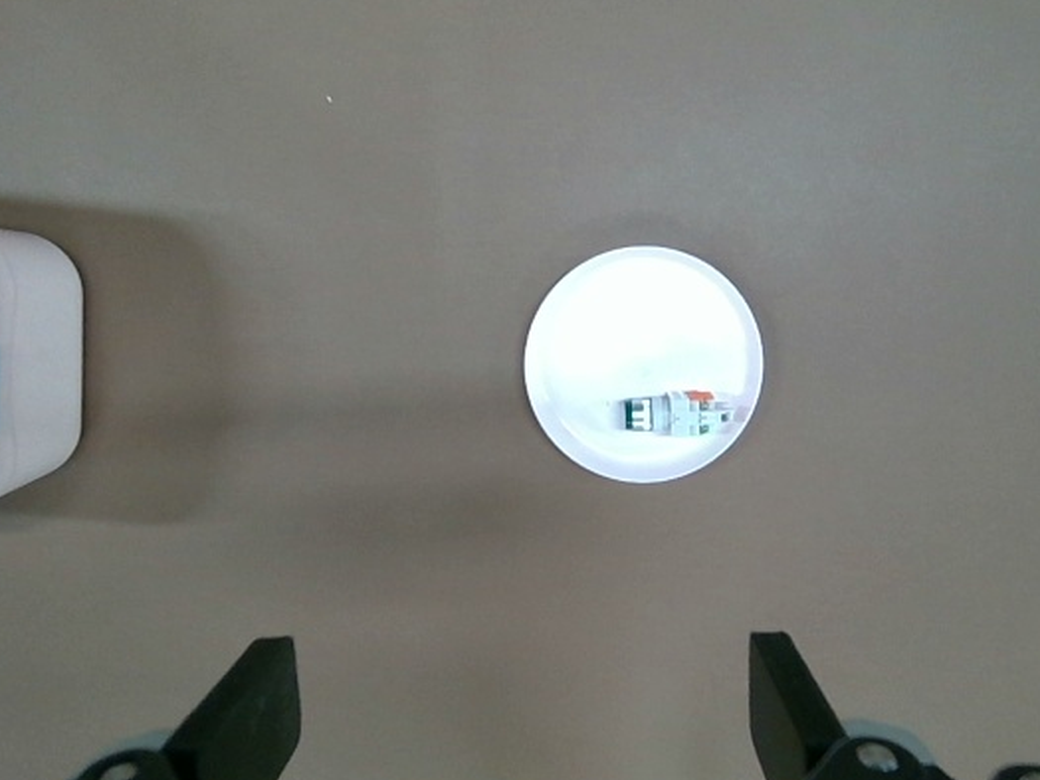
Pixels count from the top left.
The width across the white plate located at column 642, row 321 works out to 7.2 inches.
